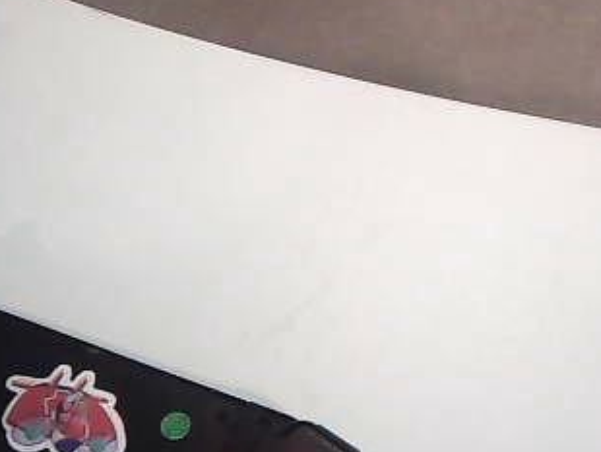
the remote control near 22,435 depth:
29.6cm
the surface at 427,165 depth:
36.8cm
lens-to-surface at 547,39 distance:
130.6cm
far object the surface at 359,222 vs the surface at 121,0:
the surface at 121,0
